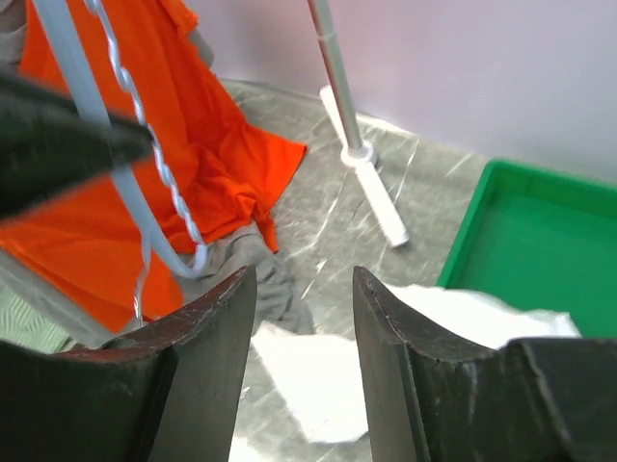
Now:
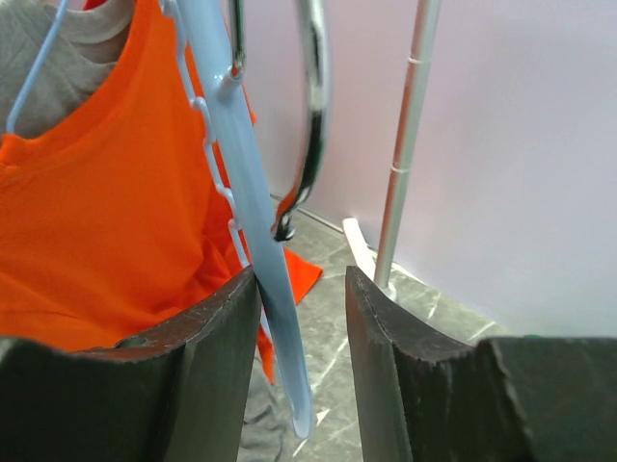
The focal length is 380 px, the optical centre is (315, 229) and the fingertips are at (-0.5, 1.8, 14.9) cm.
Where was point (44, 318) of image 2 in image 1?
[66, 244]
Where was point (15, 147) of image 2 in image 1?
out of view
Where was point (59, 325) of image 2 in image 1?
[80, 248]
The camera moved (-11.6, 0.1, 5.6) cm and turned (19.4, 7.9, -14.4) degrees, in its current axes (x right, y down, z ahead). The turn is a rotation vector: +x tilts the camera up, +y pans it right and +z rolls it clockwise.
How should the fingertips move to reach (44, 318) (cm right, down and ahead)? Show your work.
Same point in image 1: (66, 244)
Lens distortion: small
With the camera's turn undone = (66, 244) rotated by (-19.4, -7.9, 14.4) degrees = (-44, 305)
Shift in x = -44 − 44 = -88 px
Pixels from centre = -44 − 315 = -359 px
Depth = (focal length × move right − pixels from centre × move ahead) / shift = (380 × (-11.6) − (-359) × 5.6) / (-88) = (-4408 − (-2010.4)) / (-88) = -2397.6 / (-88) = 27.2 cm
Right of the camera ≈ -19.6 cm
Down from the camera ≈ 6.5 cm
Offset = (right, down, depth) − fingertips = (-19.6, 6.5, 27.2) − (-0.5, 1.8, 14.9) = (-19.1, 4.7, 12.3) cm
Between the fingers? no
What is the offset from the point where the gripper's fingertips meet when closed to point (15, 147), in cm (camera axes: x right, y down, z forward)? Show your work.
Same point in image 1: out of view, so can't triangulate
Depth by eye ≈ 24.4 cm
Right of the camera ≈ -19.5 cm
Down from the camera ≈ -5.3 cm
Offset = (right, down, depth) − fingertips = (-19.5, -5.3, 24.4) − (-0.5, 1.8, 14.9) = (-19.0, -7.1, 9.5) cm
Between the fingers? no
